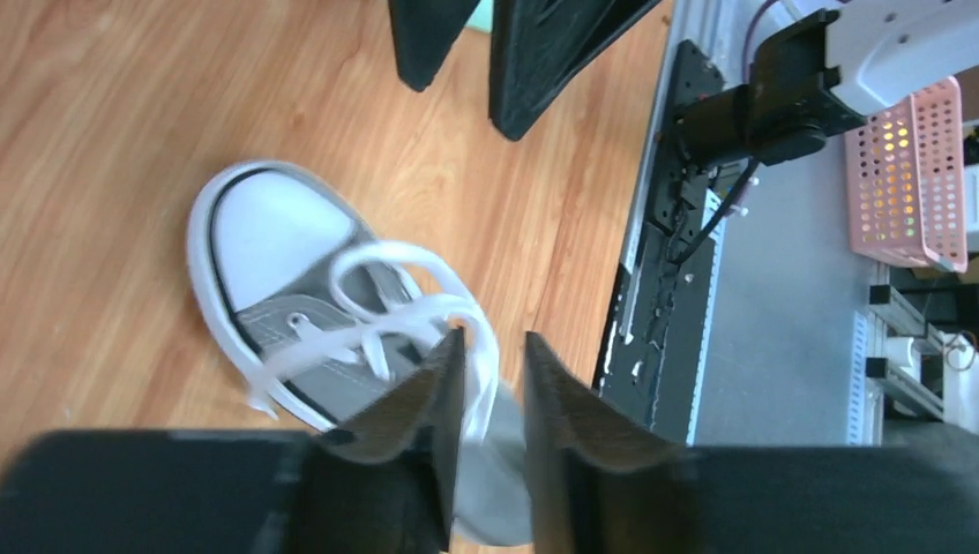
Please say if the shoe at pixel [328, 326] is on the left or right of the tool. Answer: left
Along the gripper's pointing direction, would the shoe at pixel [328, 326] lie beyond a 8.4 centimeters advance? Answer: no
